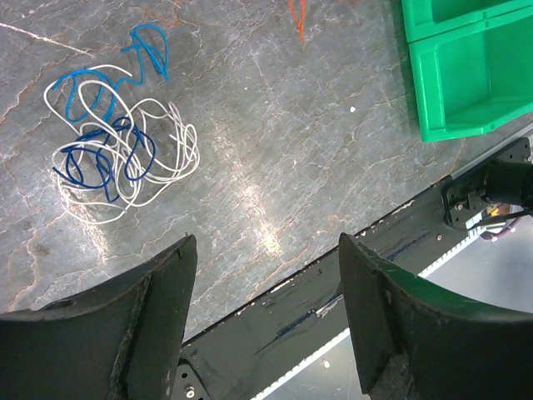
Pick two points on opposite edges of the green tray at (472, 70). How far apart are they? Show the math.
Actual span ≈ 12.2 cm
Opposite edges: (470, 24), (485, 134)
Apparent span = √((485 - 470)² + (134 - 24)²) = 111 px
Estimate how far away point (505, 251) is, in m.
0.568
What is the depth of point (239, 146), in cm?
34.3
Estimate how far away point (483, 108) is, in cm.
45.8
